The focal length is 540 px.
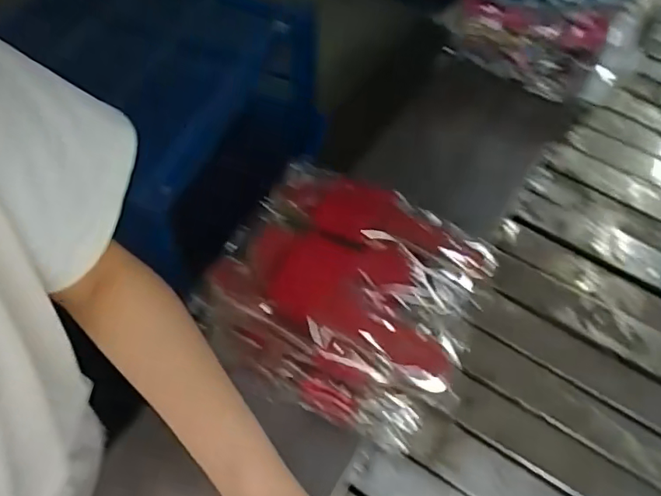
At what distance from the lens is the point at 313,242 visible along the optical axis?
571 mm

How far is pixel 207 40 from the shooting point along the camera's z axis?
1135 mm

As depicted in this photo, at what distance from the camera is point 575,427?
0.662 metres

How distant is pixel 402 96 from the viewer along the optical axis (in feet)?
3.836

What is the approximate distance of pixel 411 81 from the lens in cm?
112.7

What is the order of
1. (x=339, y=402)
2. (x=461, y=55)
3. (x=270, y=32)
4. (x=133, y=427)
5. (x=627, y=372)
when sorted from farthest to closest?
(x=270, y=32) → (x=461, y=55) → (x=627, y=372) → (x=133, y=427) → (x=339, y=402)

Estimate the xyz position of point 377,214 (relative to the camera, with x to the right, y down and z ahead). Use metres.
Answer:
(0.052, -0.037, 0.602)

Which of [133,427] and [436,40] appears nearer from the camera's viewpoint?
[133,427]

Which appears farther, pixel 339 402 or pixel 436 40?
pixel 436 40

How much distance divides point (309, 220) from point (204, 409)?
0.289 m

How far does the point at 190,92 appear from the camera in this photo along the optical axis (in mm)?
1191

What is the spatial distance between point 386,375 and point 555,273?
0.375m

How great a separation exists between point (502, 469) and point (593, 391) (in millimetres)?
167

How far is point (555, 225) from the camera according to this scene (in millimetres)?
816

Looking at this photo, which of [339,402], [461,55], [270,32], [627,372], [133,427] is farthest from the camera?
[270,32]

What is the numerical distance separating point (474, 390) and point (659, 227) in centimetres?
42.1

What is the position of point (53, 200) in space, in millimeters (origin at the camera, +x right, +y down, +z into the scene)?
(-155, -26, 301)

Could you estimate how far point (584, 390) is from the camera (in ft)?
2.266

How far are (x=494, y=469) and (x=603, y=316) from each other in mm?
271

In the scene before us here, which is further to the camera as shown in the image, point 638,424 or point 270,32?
point 270,32

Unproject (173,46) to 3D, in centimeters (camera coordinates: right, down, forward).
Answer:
(-33.4, -43.0, 115.2)

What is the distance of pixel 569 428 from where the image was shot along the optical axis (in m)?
0.661

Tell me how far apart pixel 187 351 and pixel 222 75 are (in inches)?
37.21
